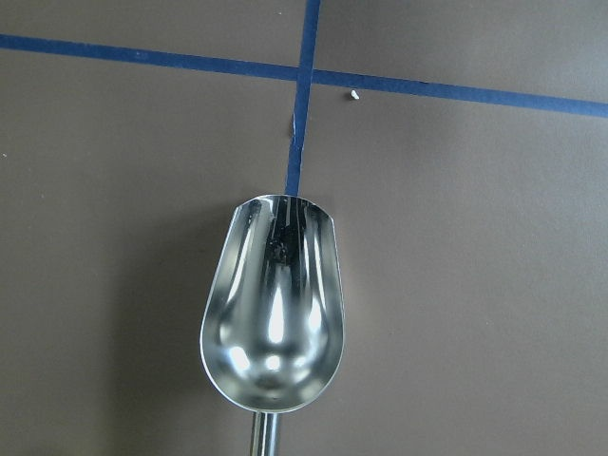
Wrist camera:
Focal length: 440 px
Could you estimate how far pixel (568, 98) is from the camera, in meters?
0.329 m or so.
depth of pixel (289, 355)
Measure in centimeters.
I'd say 30.7 cm.
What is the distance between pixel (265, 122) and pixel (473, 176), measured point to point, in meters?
It's about 0.162 m.
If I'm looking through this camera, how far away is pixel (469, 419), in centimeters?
The camera is 34.5 cm from pixel (469, 419).
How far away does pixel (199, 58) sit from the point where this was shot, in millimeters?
I'd say 323 mm.
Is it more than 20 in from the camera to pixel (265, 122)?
No
